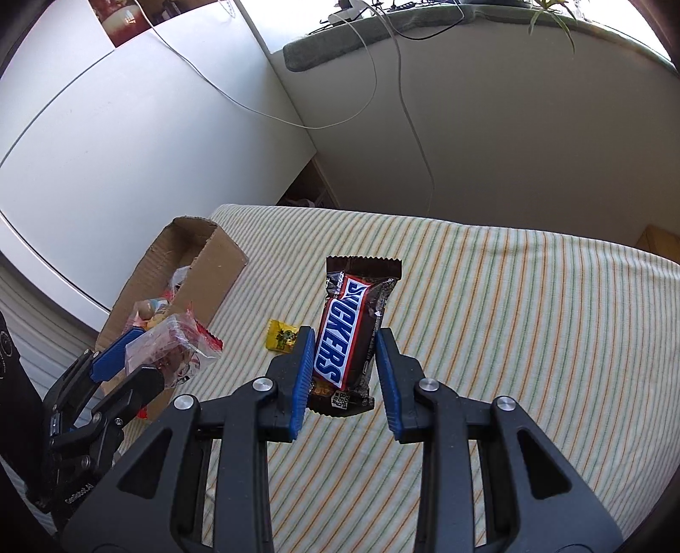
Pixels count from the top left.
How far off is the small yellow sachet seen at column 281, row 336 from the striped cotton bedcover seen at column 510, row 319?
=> 7.4 inches
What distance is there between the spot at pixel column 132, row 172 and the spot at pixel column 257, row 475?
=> 18.2 inches
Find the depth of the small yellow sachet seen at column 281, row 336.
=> 8.6 inches
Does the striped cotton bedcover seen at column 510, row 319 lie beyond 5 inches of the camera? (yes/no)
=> yes
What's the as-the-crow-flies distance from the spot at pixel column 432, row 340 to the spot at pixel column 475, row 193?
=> 19.2 inches
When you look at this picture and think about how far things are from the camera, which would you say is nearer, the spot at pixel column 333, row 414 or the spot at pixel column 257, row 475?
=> the spot at pixel column 257, row 475
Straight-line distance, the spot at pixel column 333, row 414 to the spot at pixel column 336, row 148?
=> 25.7 inches
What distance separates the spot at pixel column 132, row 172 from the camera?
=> 12.0 inches
